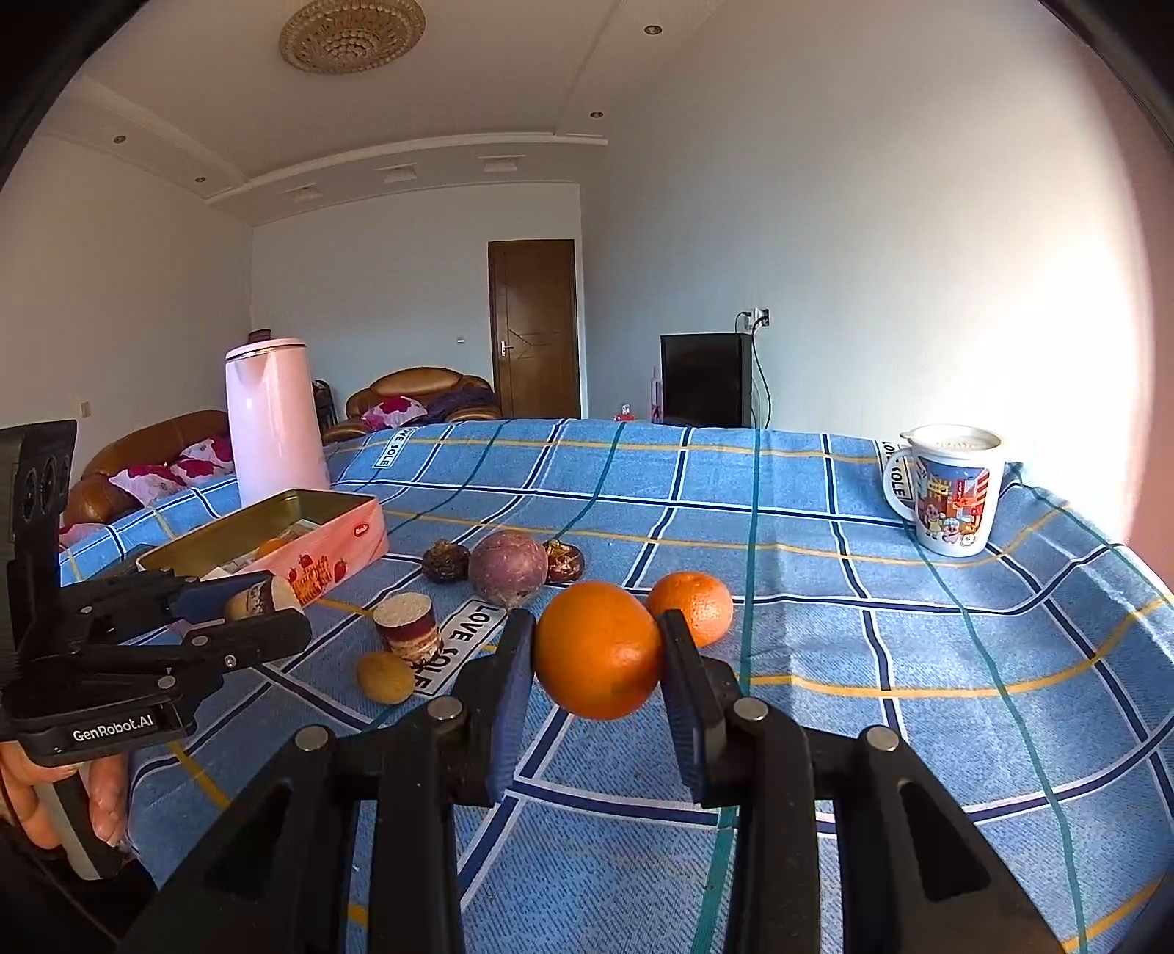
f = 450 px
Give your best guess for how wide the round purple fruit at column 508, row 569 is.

46 mm

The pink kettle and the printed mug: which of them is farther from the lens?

the pink kettle

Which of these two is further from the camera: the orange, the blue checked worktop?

the blue checked worktop

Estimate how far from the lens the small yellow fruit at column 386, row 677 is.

185 mm

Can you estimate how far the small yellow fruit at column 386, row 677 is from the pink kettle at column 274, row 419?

440 mm

